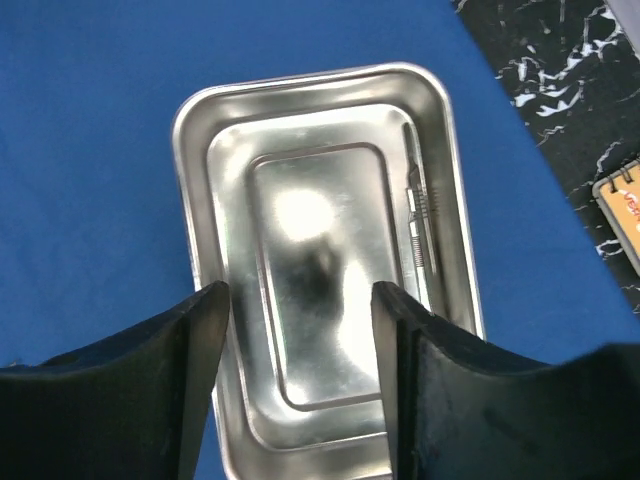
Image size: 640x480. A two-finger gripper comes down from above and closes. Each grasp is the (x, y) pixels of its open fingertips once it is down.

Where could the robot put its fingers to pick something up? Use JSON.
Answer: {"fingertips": [[214, 84], [259, 137]]}

